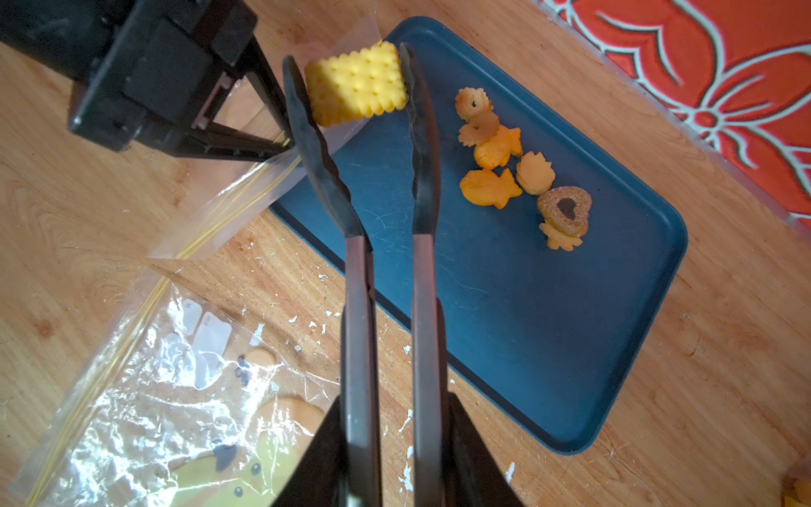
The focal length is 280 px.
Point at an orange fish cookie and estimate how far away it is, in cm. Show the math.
Position in the image: (488, 189)
Edges: (490, 170), (491, 205)
Size in pixels = sqrt((491 - 490)^2 + (205 - 170)^2) = 35 px
Physical size: about 3.3 cm
Depth = focal length * physical size / size in pixels = 280 * 3.3 / 35 = 26.4 cm
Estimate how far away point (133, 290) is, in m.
0.250
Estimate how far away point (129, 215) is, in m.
0.264
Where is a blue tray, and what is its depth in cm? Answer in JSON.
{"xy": [550, 315], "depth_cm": 28.1}
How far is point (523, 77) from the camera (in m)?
0.334
